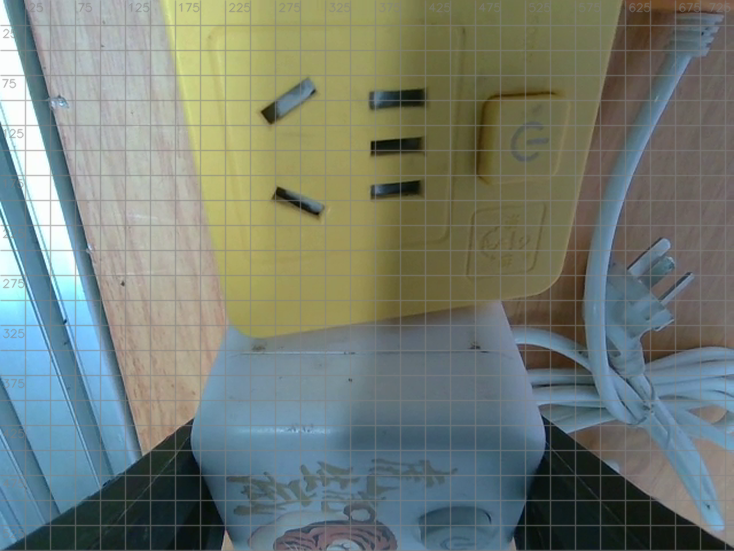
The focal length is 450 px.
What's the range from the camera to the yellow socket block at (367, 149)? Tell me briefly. Roughly 0.061 m.
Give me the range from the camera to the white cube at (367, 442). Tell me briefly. Maybe 0.067 m.
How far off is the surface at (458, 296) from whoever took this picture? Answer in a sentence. The camera is 0.078 m from the surface at (458, 296).
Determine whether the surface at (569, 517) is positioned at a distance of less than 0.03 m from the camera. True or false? False
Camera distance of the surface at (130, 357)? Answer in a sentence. It's about 0.182 m away.
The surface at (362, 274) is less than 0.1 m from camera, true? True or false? True
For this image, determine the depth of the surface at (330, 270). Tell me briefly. Estimated at 0.070 m.
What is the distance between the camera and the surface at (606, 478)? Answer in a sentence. It's roughly 0.062 m from the lens.
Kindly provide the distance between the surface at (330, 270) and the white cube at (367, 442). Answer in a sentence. It comes to 0.026 m.
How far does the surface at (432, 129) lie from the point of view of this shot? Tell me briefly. Maybe 0.062 m.
